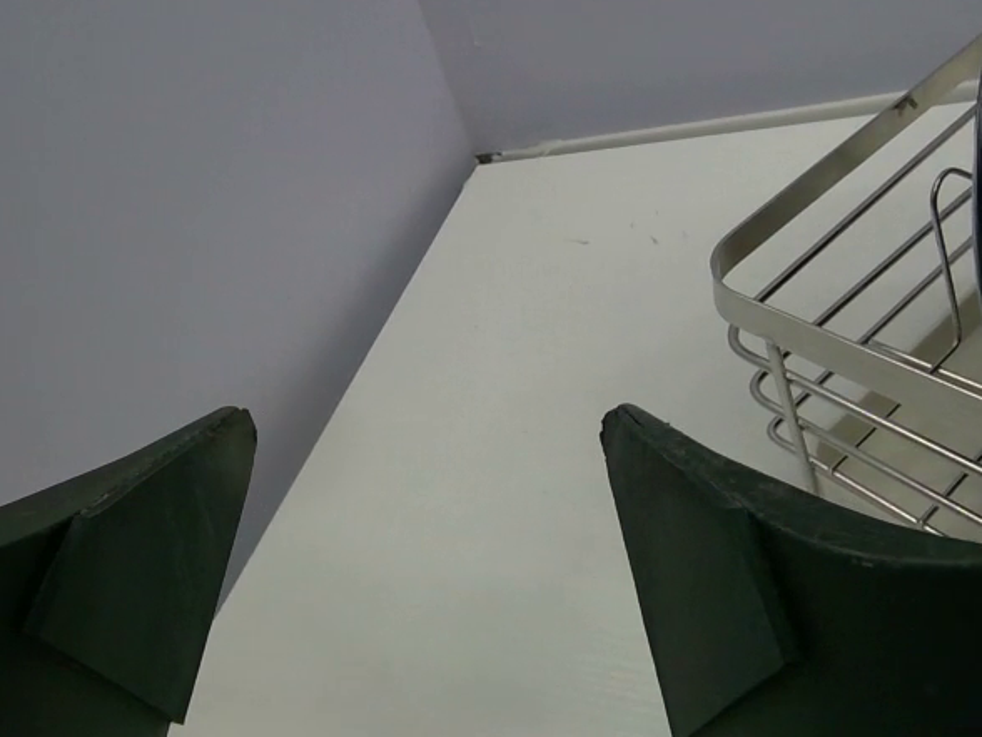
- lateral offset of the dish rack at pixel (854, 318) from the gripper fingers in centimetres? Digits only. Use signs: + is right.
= +21.4
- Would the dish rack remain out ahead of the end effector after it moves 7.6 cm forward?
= yes
